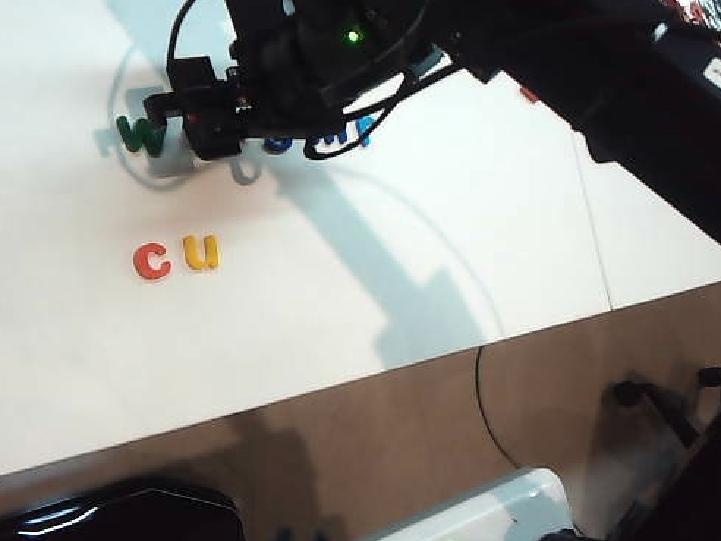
Is the spot at <219, 12> nearer than 1 m to the camera or not? Answer: Yes.
closest to cam between the spot at <62, 490> and the spot at <34, 439>? Answer: The spot at <34, 439>.
Length of the straight line joining the spot at <34, 439> and the spot at <705, 164>? No need to be exact. Answer: 0.38 m.
Distance of the spot at <403, 125> from the lens? No need to be exact. Answer: 0.59 m.
How much farther from the camera is the spot at <444, 486> than the spot at <192, 506>? No need to be exact. Answer: 0.41 m.
